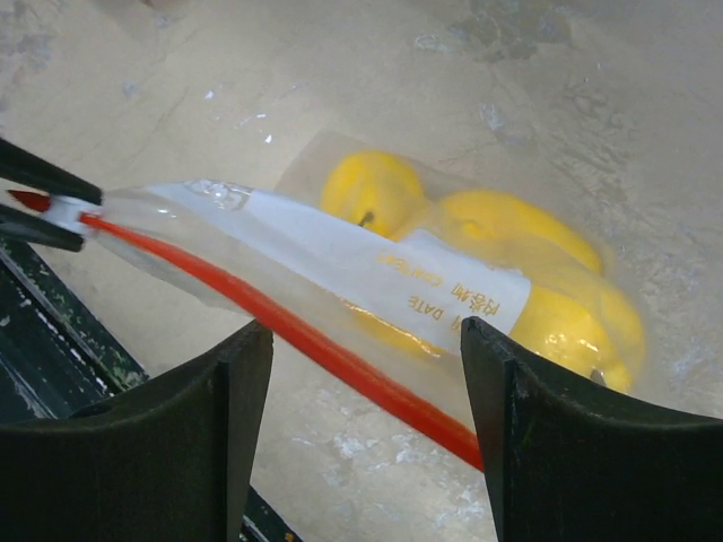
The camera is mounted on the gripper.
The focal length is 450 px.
Tell me which of point (558, 454) and point (630, 107) sits nearer to the lens.
point (558, 454)
Along the viewing direction, how far away is point (48, 338)?
approx. 41.8 cm
Tell me the distance from the camera to point (456, 191).
approx. 34.4 cm
Point (459, 149): less than 71 cm from camera?
yep
Tell me the distance between point (630, 107) and point (48, 338).
approx. 53.8 cm
Work out which of point (327, 506) and point (552, 457) is closer to the camera.
point (552, 457)
